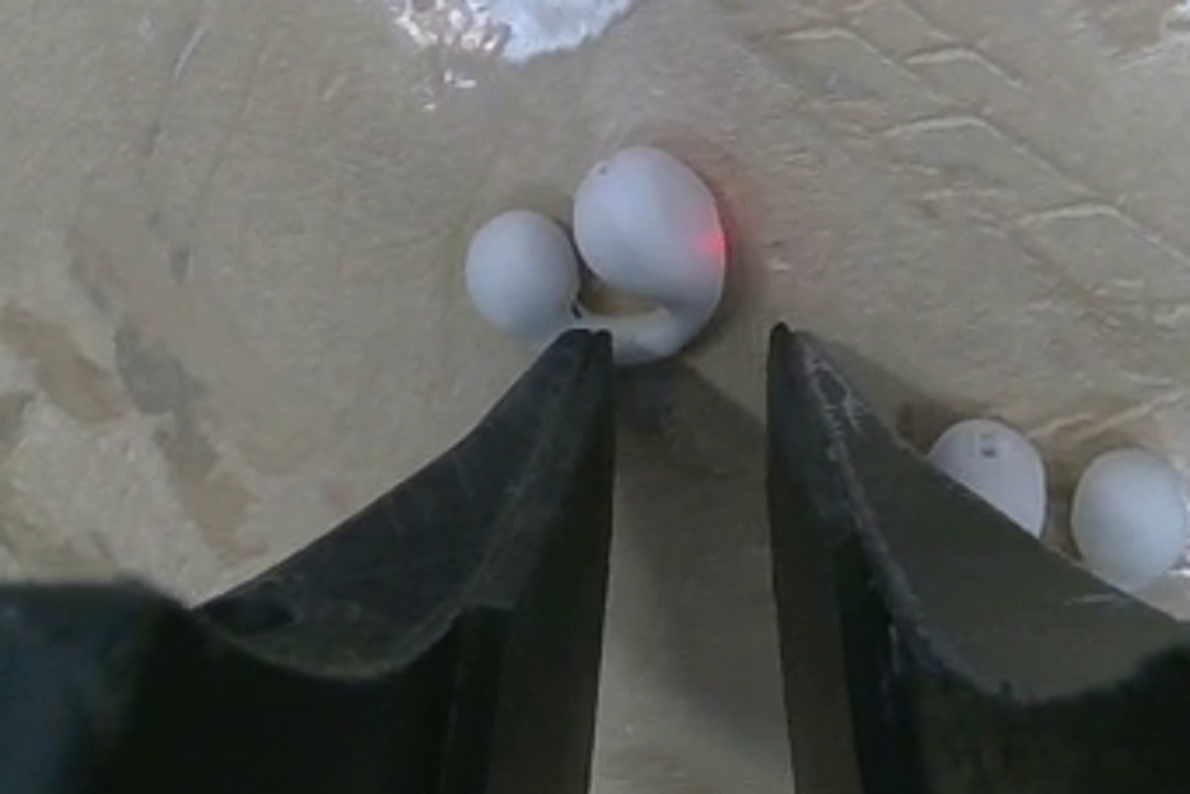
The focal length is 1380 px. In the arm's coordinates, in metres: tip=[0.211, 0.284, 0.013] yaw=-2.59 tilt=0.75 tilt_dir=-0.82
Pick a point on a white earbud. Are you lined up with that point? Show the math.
White earbud: pixel (645, 211)
Spot straight below the gripper: (691, 355)
Error right in the image: about -0.004 m
Error up in the image: about 0.017 m
Image right, in the arm's axes = (cos(yaw), sin(yaw)) = (cos(-2.59), sin(-2.59)) = (-0.852, -0.524)
Image up, in the arm's axes = (-sin(yaw), cos(yaw)) = (0.524, -0.852)
Move = error right * image right + error up * image up = -0.004 * (-0.852, -0.524) + 0.017 * (0.524, -0.852) = (0.012, -0.012) m
New position = tip + move = (0.211, 0.284) + (0.012, -0.012) = (0.223, 0.272) m
Distance to move = sqrt(0.012^2 + (-0.012)^2) = 0.017 m
Lined up (within 0.02 m)? 0.017 < 0.02, so yes
